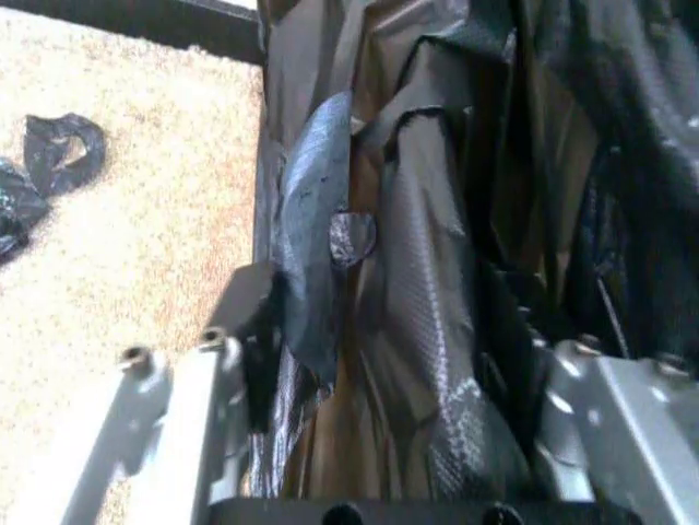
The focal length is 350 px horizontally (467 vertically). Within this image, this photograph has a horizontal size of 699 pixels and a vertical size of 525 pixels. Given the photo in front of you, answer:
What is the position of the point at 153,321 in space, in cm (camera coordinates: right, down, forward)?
(-16.4, 3.5, 29.9)

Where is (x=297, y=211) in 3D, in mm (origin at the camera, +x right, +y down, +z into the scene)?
(-17, -13, 119)

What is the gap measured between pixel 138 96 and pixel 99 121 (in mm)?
38

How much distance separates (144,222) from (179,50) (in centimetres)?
14.9

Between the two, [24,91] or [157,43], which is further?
[157,43]

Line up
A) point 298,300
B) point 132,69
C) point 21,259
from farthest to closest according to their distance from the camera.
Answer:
1. point 132,69
2. point 21,259
3. point 298,300

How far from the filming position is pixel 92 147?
0.319 m

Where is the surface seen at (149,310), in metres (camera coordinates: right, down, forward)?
(-0.169, 0.029, 0.300)

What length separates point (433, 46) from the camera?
0.125m

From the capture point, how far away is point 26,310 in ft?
0.897

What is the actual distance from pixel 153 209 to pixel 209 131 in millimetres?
81

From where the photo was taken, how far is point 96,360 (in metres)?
0.279

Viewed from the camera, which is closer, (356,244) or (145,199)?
(356,244)

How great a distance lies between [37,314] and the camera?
0.902 ft

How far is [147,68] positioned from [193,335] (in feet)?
0.687

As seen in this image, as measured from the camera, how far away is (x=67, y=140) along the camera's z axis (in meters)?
0.313

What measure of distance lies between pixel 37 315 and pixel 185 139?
0.164 m

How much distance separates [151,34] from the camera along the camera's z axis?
36.0 centimetres

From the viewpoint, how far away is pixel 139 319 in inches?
11.65

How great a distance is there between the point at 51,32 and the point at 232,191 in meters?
0.200

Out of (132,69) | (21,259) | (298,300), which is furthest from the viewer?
(132,69)

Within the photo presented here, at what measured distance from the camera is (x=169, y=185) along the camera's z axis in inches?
13.05

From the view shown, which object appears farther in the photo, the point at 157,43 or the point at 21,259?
the point at 157,43
